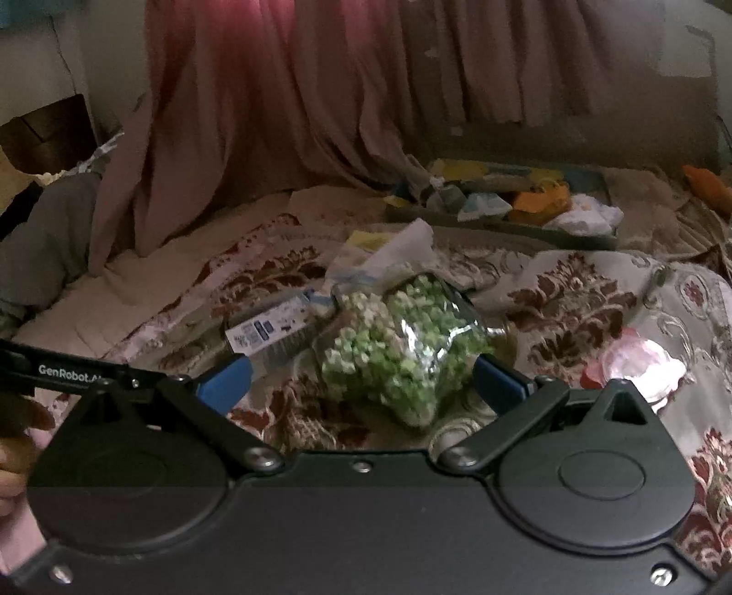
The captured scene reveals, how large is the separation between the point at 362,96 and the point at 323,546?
631 mm

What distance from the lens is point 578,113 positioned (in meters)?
0.43

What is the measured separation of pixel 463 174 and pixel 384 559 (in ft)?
1.98

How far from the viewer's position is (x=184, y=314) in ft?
1.20

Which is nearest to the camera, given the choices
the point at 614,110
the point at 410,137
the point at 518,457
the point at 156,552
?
the point at 156,552

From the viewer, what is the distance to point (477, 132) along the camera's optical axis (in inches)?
20.99

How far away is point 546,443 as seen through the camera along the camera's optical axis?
0.06 meters

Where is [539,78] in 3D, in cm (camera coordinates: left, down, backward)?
(-25.7, -35.4, -39.3)

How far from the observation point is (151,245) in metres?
0.53

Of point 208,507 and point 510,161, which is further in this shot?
point 510,161

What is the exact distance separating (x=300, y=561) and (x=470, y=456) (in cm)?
3.9

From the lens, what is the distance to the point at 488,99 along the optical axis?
1.470 ft

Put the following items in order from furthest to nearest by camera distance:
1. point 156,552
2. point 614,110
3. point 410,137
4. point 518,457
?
point 410,137 → point 614,110 → point 518,457 → point 156,552

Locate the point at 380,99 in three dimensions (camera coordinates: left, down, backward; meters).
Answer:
(-0.014, -0.383, -0.543)

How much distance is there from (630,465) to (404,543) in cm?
5.0

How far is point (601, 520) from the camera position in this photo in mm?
40

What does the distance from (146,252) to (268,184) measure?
271 mm

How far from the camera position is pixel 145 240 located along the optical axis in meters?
0.52

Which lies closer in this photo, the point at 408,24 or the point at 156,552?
the point at 156,552

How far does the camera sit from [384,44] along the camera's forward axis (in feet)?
1.60

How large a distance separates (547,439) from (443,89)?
0.62 m

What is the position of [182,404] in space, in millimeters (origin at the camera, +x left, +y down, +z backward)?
(50, 25, -77)

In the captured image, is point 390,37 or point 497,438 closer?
point 497,438
